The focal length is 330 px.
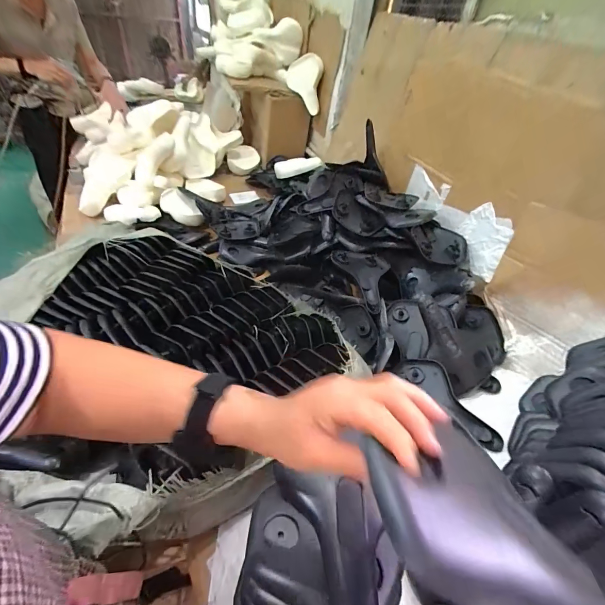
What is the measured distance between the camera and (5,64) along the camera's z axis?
1629 millimetres

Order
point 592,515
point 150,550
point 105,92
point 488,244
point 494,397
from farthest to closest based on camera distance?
point 105,92, point 488,244, point 494,397, point 150,550, point 592,515

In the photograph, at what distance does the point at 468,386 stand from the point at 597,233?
0.441m

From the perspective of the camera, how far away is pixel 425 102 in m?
1.141

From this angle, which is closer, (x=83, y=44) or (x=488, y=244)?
(x=488, y=244)

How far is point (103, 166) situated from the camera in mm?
1627

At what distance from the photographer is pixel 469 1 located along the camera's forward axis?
1.007 m

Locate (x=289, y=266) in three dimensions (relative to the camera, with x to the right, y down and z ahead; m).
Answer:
(-0.042, -0.120, 1.100)

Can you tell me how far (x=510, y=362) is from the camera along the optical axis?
33.28 inches

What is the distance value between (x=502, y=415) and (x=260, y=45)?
2234 mm

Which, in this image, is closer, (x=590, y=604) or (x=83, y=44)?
(x=590, y=604)

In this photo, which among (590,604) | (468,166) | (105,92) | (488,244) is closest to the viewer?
(590,604)

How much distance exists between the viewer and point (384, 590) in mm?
335

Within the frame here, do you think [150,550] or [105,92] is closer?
[150,550]

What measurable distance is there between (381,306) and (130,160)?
1374 millimetres

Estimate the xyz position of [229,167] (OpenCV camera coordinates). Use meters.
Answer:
(-0.418, -0.776, 1.913)

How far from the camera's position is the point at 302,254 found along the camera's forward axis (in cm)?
118.1

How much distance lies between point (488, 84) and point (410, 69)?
1.328 ft

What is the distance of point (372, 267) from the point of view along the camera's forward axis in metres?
1.017

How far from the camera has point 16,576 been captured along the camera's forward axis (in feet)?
0.673

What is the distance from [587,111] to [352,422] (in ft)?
3.284

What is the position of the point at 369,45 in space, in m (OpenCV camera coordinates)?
(0.303, -1.161, 1.505)

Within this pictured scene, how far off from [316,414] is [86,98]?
2.544m
